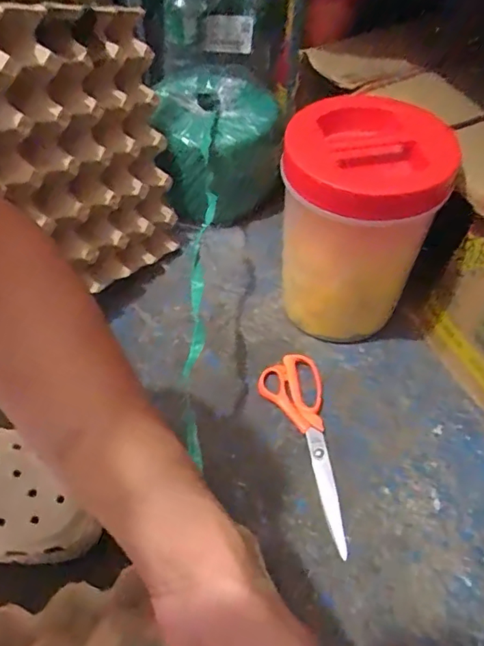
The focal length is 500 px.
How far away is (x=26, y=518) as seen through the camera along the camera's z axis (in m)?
0.44

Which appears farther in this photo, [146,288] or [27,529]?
[146,288]

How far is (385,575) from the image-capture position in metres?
0.46

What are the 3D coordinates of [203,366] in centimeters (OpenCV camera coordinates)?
(-4.6, 5.2, 60.7)

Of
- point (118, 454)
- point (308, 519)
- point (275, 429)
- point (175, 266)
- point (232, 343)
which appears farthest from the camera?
point (175, 266)

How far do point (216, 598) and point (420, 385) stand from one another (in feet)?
1.36

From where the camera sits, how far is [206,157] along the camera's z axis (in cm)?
65.6

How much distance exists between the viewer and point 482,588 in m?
0.46

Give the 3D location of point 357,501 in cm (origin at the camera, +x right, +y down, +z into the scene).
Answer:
(11.5, 17.7, 50.2)

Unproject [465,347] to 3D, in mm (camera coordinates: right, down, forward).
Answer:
(256, 29, 578)

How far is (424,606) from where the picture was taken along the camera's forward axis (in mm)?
449

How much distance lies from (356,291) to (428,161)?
14.8 cm

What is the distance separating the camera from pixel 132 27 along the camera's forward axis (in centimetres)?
58.5

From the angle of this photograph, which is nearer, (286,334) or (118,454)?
(118,454)

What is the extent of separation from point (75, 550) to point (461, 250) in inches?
19.30

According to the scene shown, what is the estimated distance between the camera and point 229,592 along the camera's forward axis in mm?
241

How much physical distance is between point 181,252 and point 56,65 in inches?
12.03

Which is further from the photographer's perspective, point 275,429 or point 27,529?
point 275,429

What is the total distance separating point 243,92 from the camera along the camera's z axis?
728 mm

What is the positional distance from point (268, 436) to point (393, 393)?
154mm

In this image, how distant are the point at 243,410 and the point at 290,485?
98mm

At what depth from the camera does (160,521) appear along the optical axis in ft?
0.84

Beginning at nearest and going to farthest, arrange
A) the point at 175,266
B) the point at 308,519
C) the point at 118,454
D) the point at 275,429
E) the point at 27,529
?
the point at 118,454
the point at 27,529
the point at 308,519
the point at 275,429
the point at 175,266
